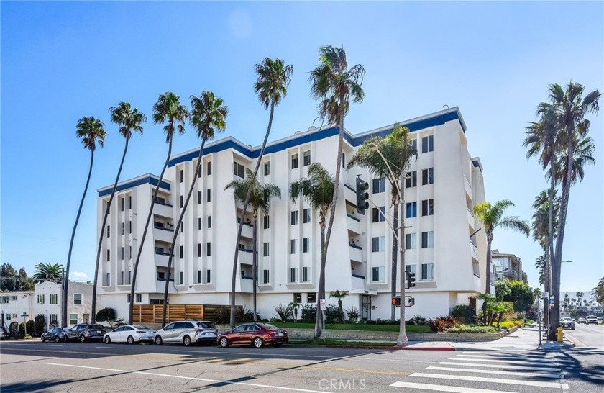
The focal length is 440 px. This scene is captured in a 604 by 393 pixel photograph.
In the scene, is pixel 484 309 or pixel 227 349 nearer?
pixel 227 349

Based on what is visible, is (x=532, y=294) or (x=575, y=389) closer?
(x=575, y=389)

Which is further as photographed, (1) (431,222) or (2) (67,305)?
(2) (67,305)

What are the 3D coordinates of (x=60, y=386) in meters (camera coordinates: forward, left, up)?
(13.09, 7.10, -5.60)

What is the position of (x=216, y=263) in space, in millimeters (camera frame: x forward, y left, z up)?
(42781, 8265, -6397)

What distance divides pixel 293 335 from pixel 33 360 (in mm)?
17642

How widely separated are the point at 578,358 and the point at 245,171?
1205 inches

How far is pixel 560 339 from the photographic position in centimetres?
2670

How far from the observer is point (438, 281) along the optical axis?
3484 centimetres

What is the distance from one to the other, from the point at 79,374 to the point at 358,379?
960 centimetres

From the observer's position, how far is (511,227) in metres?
40.0

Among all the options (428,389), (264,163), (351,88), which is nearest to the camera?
(428,389)

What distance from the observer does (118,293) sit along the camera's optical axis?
4878 centimetres

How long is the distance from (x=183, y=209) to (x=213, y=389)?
101 ft

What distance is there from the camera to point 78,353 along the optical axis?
23016mm

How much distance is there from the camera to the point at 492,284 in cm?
5203

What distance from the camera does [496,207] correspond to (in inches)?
1548

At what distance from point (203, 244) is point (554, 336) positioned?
30.6 metres

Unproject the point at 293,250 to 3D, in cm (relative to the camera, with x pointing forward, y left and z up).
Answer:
(4097, 76, -500)

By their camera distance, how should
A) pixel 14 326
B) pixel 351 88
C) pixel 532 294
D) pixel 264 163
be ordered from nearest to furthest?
1. pixel 351 88
2. pixel 264 163
3. pixel 14 326
4. pixel 532 294

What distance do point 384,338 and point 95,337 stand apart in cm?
2248

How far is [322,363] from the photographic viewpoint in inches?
664

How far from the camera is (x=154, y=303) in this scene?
1834 inches
